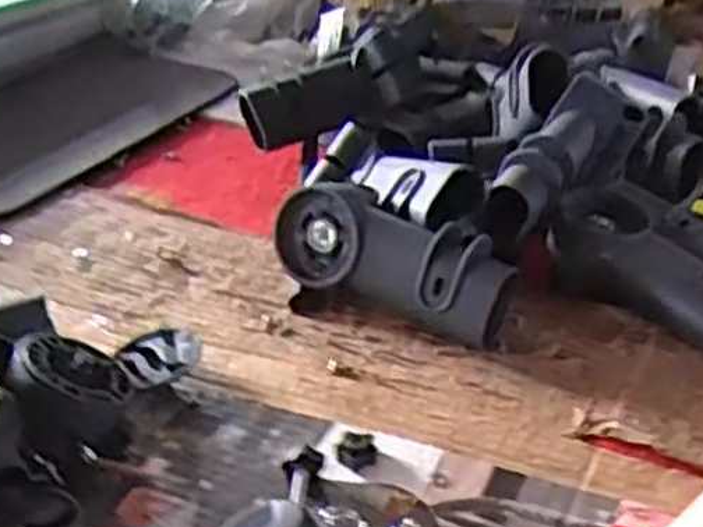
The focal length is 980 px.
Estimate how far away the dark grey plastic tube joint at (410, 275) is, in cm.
62.7
